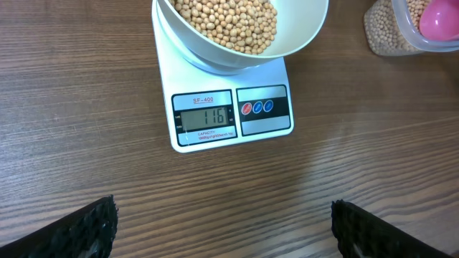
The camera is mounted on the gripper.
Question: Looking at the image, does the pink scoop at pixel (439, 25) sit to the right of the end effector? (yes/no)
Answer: yes

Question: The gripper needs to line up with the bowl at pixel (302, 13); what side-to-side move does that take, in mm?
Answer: Should be 76 mm to the right.

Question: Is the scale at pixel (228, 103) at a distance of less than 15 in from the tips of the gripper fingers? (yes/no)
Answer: yes

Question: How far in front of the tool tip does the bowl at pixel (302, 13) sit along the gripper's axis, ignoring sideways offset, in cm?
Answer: 20.1 cm.

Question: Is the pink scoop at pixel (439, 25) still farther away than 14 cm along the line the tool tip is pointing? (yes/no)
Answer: yes

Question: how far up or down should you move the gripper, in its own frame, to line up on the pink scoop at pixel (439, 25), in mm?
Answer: It's 60 mm up in the gripper's frame.

